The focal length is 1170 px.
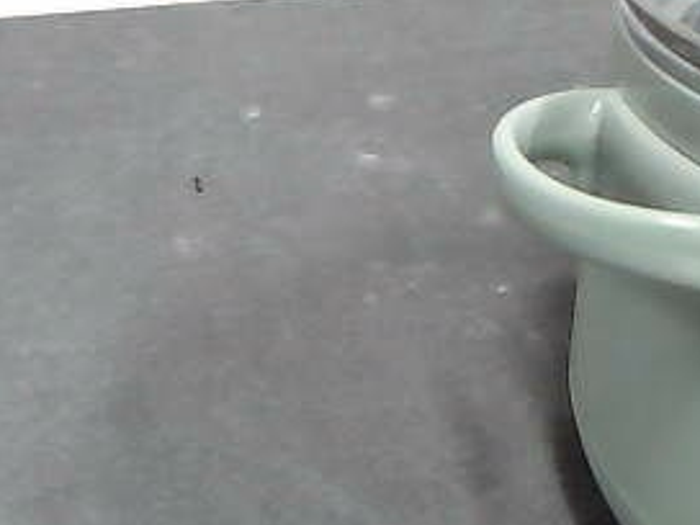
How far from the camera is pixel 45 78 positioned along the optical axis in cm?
64.7

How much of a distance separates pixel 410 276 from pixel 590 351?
6.23 inches

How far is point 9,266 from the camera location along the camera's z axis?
0.460 metres

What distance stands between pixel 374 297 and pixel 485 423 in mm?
87

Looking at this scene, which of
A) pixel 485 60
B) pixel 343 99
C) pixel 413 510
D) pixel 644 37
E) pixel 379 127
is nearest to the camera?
pixel 644 37

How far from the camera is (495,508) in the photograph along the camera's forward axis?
31.9cm

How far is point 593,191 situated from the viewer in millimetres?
257

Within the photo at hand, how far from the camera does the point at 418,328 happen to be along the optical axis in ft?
1.324

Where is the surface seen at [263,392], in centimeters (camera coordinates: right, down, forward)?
(-2.8, 4.2, 37.5)

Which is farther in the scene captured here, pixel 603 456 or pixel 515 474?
pixel 515 474

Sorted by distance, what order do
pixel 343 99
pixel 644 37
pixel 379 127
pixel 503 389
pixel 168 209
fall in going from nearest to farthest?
pixel 644 37, pixel 503 389, pixel 168 209, pixel 379 127, pixel 343 99

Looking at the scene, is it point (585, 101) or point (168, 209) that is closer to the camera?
point (585, 101)

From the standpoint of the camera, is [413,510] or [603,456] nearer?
[603,456]

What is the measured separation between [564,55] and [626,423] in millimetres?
407

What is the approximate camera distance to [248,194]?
1.662ft

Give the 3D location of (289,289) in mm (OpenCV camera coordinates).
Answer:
(-22, 10, 432)

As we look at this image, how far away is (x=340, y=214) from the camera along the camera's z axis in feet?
1.588

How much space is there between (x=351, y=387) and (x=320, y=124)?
22.3cm

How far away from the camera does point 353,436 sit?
35.2cm

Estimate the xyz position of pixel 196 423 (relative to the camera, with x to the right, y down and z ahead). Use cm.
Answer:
(-4.8, 5.0, 36.1)

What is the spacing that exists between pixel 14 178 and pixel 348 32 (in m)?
0.238

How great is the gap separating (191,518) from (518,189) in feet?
0.511

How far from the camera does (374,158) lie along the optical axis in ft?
1.747
